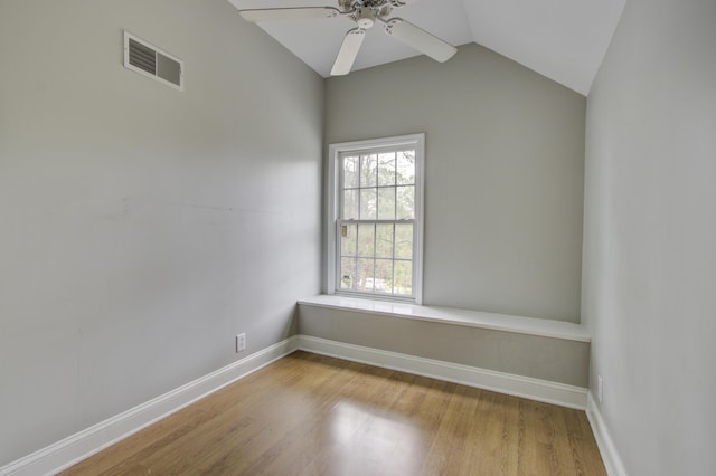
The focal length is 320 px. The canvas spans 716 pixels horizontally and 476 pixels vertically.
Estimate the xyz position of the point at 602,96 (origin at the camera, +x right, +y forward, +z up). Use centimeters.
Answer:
(151, 198, 87)

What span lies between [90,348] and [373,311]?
198cm

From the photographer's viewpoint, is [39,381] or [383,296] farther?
[383,296]

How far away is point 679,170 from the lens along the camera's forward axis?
3.27ft

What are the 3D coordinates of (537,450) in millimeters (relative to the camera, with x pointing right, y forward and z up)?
(1007, 1805, -1196)

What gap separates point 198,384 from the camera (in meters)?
2.29

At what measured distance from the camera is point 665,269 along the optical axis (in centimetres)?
109

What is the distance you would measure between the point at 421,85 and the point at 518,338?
241 cm

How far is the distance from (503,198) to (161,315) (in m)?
2.76

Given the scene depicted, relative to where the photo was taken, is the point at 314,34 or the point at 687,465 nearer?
the point at 687,465

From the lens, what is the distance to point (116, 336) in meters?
1.81

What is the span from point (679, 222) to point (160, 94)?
8.50 ft

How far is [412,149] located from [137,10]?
7.57ft

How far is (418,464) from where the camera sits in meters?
1.68

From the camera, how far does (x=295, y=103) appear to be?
125 inches

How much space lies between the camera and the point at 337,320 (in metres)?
3.09

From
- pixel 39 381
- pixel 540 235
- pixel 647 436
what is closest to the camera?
pixel 647 436

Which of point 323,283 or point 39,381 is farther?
point 323,283

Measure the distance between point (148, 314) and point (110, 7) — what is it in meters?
1.74

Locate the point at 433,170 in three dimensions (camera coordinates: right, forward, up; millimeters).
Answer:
(722, 3074, 647)

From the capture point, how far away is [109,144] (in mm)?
1762

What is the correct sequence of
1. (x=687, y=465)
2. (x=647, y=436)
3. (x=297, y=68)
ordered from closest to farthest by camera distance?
(x=687, y=465) < (x=647, y=436) < (x=297, y=68)

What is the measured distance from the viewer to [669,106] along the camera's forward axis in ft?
3.49
